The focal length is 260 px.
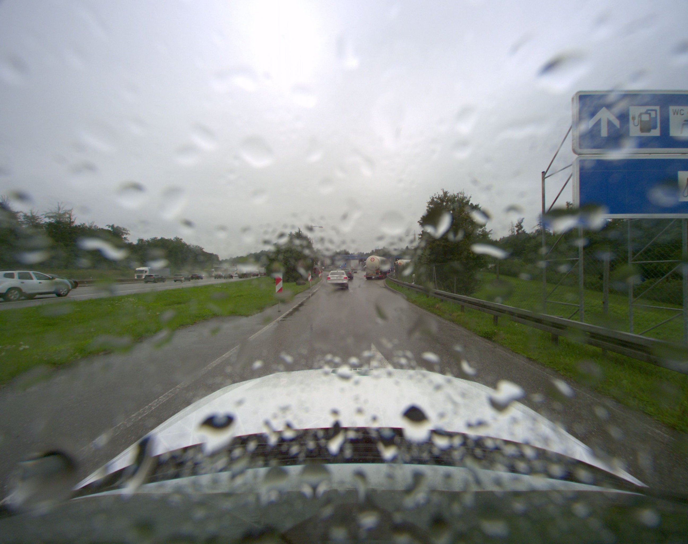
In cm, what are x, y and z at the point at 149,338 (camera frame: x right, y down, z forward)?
(-475, 160, 613)

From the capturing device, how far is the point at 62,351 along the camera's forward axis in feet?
15.3

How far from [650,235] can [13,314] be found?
8871cm

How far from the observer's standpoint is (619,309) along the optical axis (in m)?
32.8

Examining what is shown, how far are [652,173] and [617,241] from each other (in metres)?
89.7

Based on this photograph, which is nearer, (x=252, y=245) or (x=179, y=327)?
(x=179, y=327)

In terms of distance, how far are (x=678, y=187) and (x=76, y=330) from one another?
46.3 feet

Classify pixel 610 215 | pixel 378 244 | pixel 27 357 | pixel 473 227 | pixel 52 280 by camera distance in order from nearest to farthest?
pixel 27 357 < pixel 610 215 < pixel 52 280 < pixel 473 227 < pixel 378 244

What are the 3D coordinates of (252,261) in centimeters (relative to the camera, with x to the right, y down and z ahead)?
(-363, -32, 969)

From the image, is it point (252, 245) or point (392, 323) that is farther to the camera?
point (252, 245)

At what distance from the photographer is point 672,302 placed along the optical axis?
3467 centimetres

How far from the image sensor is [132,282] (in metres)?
45.6

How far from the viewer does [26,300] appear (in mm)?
13345

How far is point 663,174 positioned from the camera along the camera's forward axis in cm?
520

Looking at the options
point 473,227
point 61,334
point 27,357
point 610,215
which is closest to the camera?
point 27,357

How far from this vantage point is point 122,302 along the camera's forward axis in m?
12.4

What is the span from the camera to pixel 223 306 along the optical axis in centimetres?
1067

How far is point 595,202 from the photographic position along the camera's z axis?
5.23m

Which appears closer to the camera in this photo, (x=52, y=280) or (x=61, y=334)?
(x=61, y=334)

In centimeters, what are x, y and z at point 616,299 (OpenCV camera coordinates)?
(4063, 429, 3905)

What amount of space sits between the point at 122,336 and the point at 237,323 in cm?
371

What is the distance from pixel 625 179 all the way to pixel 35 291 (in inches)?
954

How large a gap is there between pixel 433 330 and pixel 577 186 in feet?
14.0
